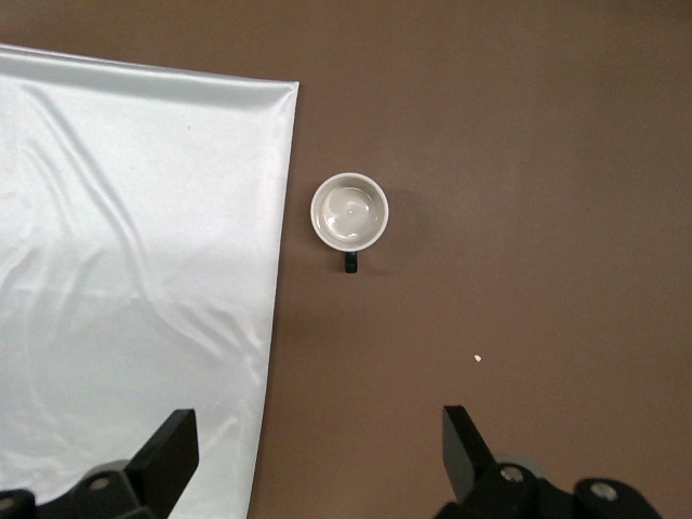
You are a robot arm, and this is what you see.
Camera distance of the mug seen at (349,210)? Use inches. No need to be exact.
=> I'd say 23 in.
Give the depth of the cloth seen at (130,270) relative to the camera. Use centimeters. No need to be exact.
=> I'd say 61 cm.
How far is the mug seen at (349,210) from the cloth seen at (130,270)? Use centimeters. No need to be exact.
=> About 33 cm, straight-line.
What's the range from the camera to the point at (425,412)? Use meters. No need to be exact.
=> Roughly 0.62 m from the viewpoint.
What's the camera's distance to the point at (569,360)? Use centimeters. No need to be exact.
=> 61 cm.
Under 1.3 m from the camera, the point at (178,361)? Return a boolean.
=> true
